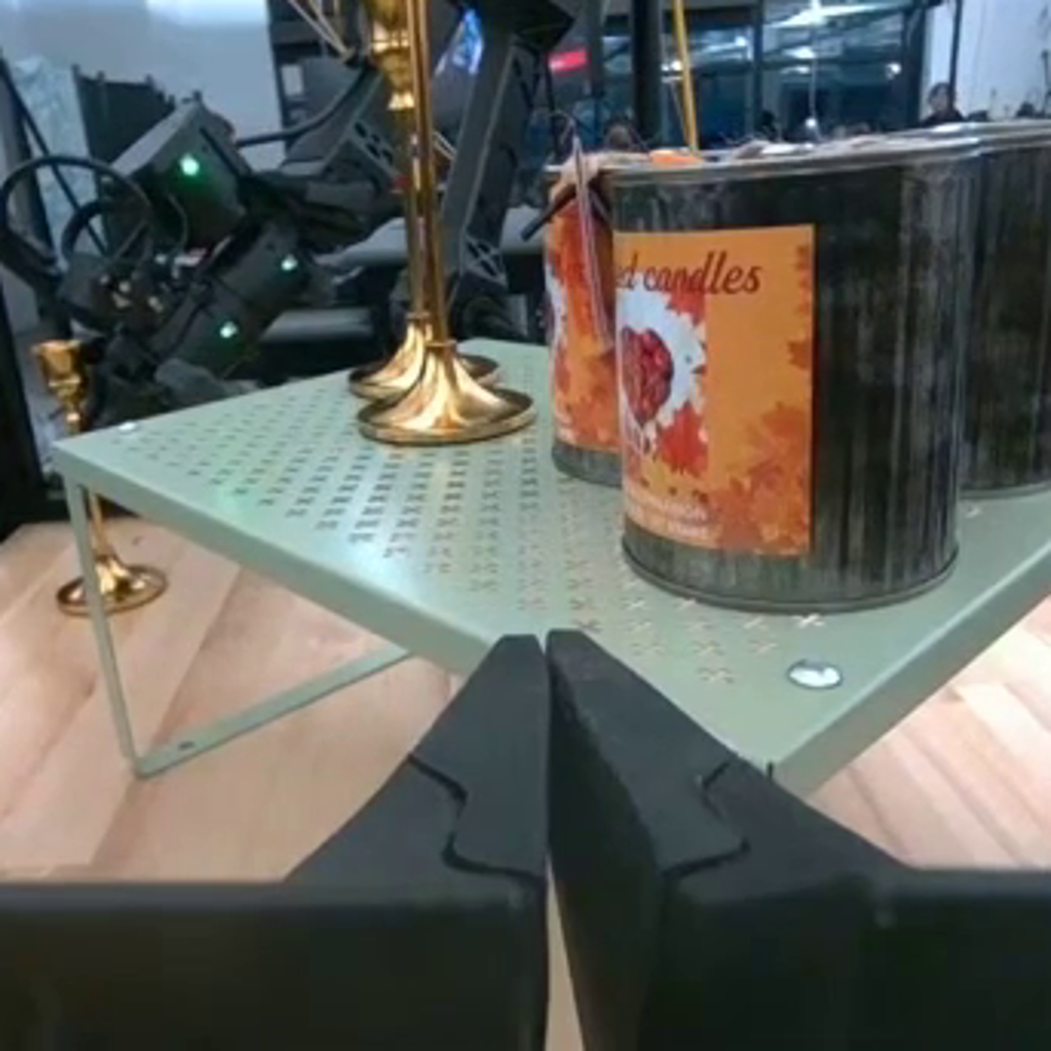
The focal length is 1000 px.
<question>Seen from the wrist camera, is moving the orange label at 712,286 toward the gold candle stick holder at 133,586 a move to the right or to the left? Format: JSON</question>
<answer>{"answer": "left"}</answer>
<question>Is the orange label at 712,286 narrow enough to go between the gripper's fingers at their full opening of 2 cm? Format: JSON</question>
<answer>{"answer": false}</answer>
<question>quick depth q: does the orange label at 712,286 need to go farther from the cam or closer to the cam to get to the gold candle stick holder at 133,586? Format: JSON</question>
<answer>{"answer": "farther"}</answer>
